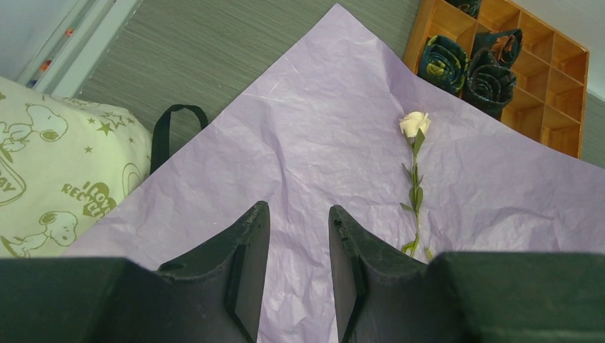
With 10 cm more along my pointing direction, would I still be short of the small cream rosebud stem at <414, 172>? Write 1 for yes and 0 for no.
1
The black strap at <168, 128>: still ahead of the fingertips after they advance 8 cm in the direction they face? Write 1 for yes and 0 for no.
1
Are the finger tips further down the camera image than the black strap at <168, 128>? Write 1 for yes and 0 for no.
1
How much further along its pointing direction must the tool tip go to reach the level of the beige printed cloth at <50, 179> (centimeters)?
8.2 cm
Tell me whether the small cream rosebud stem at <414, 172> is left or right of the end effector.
Right
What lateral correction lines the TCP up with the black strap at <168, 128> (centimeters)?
15.4 cm left
